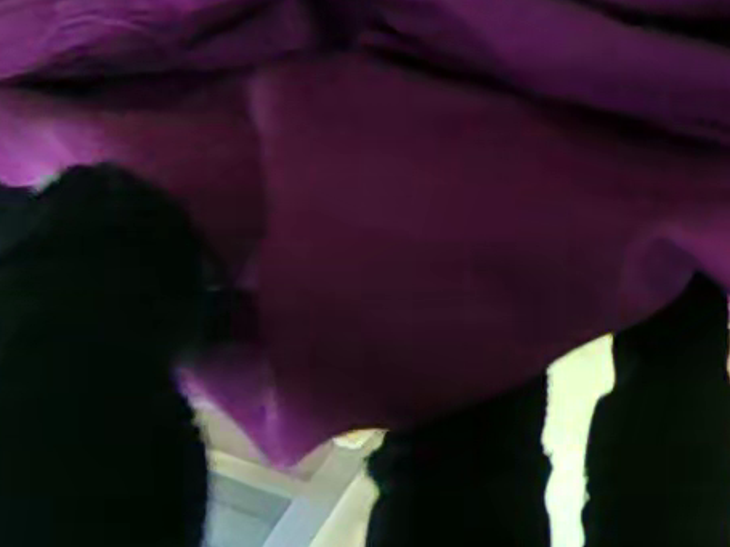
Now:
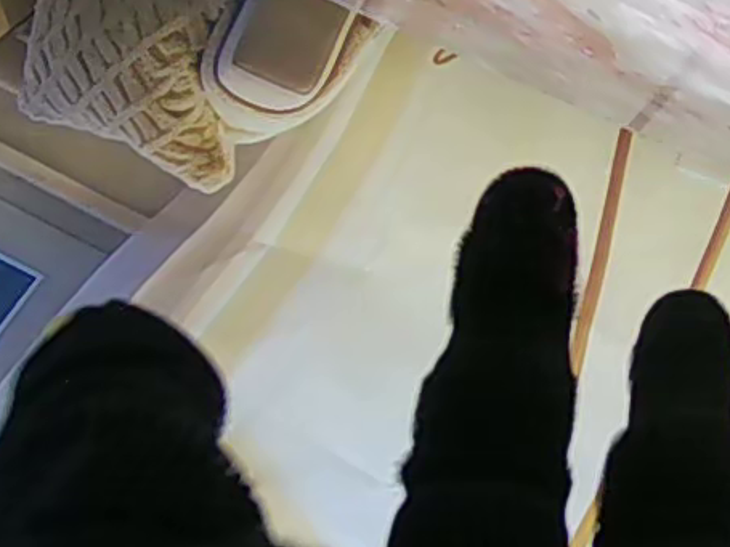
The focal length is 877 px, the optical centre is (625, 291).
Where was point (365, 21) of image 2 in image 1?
hidden
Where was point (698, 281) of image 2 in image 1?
out of view
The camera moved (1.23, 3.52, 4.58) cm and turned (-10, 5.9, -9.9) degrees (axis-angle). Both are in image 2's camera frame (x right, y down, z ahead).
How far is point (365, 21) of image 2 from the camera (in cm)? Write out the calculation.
In image 1: hidden, so can't triangulate
Depth by eye ≈ 72.9 cm
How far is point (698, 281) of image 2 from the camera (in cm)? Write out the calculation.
In image 1: out of view, so can't triangulate
Depth by eye ≈ 62.2 cm
